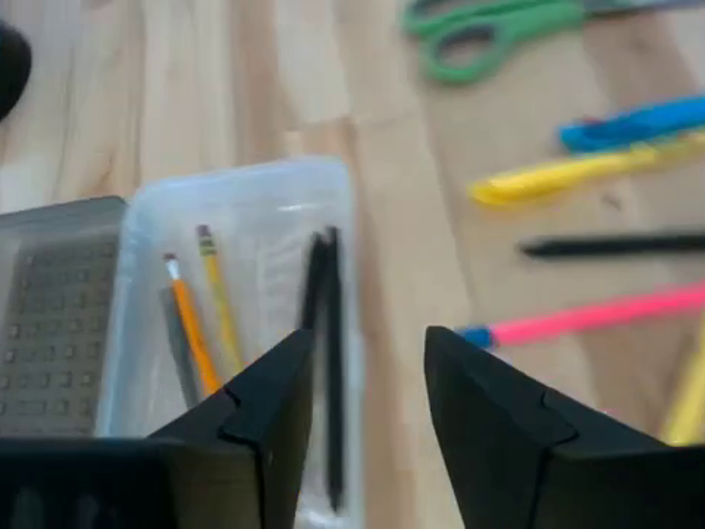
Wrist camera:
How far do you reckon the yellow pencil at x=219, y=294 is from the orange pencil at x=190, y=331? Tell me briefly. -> Close to 0.026 meters.
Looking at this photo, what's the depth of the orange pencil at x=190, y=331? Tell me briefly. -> 0.264 meters or so.
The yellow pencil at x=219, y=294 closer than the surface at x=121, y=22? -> Yep.
